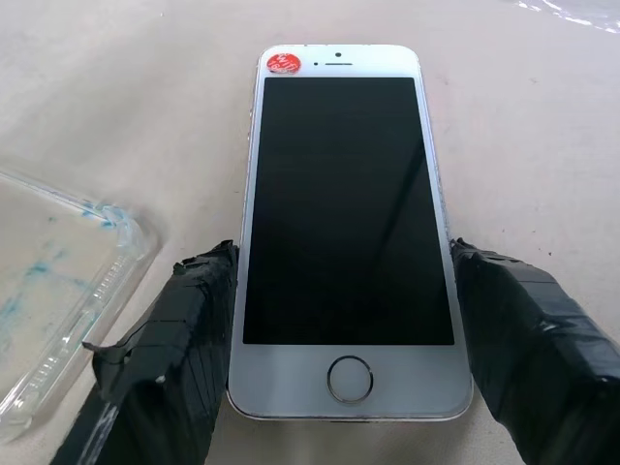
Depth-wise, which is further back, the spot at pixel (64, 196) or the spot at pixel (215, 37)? spot at pixel (215, 37)
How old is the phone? Can't tell from the photo.
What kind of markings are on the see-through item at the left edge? Blue smudges and specks
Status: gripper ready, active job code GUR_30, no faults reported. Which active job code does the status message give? GUR_30
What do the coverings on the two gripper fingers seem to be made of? They seem to be made of shiny black plastic tape.
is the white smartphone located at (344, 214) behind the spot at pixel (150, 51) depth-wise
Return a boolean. False
